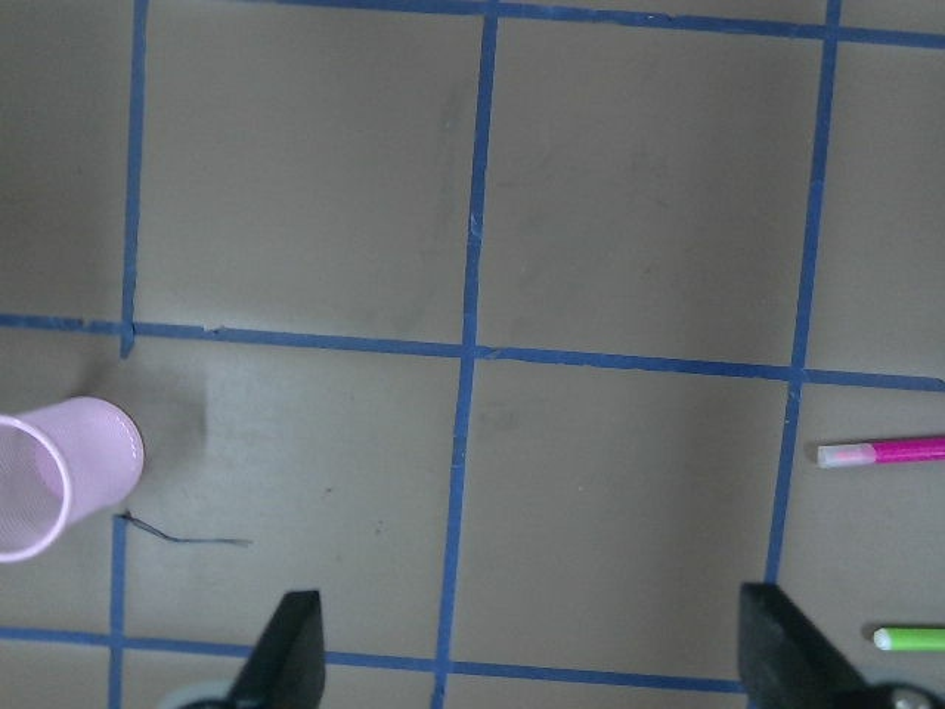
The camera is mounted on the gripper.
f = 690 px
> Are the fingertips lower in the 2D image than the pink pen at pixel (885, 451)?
Yes
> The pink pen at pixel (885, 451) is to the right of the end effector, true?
Yes
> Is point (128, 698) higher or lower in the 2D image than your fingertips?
Lower
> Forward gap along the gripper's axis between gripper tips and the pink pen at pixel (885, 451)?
Roughly 0.327 m
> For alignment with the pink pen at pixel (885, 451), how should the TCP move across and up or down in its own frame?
Right 0.280 m; down 0.048 m
